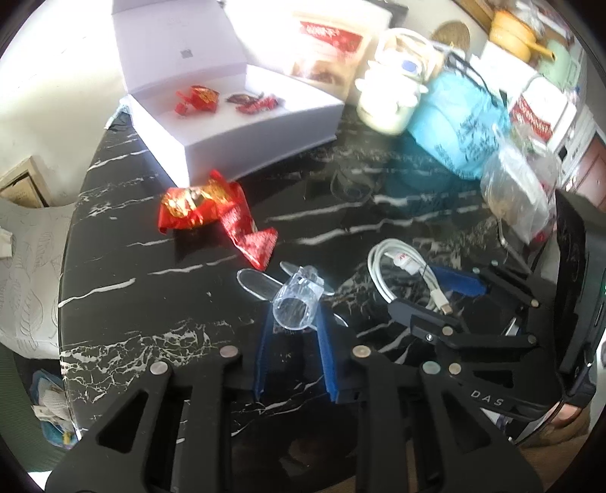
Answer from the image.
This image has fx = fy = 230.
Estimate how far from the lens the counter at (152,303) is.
141mm
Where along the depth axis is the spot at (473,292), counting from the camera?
145mm
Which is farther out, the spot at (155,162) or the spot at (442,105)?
The spot at (442,105)
